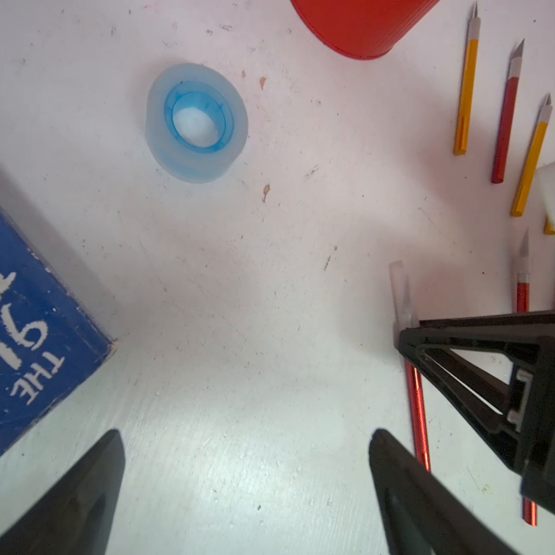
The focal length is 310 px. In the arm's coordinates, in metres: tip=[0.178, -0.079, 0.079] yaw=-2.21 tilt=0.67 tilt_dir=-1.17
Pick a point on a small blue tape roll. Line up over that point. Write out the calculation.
Small blue tape roll: pixel (189, 85)
Spot straight below the gripper: (195, 392)
Error right in the picture ~ -0.009 m
Error up in the picture ~ 0.141 m
Picture right, in the arm's axes = (cos(yaw), sin(yaw)) = (cos(-2.21), sin(-2.21)) = (-0.597, -0.803)
Picture up, in the arm's axes = (-sin(yaw), cos(yaw)) = (0.803, -0.597)
Move = error right * picture right + error up * picture up = -0.009 * (-0.597, -0.803) + 0.141 * (0.803, -0.597) = (0.119, -0.077) m
New position = tip + move = (0.178, -0.079) + (0.119, -0.077) = (0.297, -0.156) m
Distance to move = sqrt(0.119**2 + (-0.077)**2) = 0.142 m
Lined up to begin with (within 0.02 m)? 0.142 >= 0.02, so no
